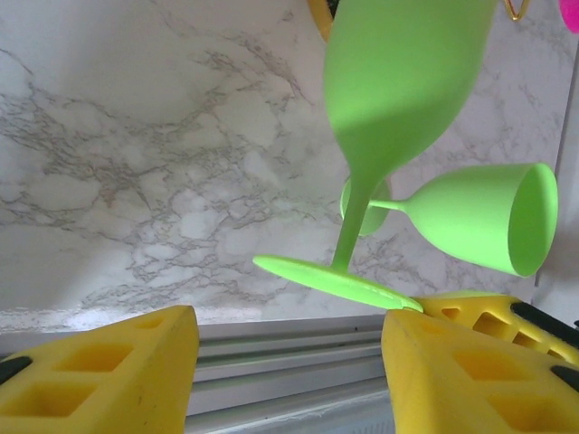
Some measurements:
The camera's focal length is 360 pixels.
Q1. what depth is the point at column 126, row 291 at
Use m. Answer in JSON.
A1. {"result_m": 0.259}

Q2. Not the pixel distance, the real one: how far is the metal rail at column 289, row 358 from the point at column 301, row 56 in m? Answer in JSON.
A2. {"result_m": 0.290}

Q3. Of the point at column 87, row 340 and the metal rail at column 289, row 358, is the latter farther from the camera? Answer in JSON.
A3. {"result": true}

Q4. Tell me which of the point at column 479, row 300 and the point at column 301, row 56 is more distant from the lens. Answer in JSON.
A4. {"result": "point at column 301, row 56"}

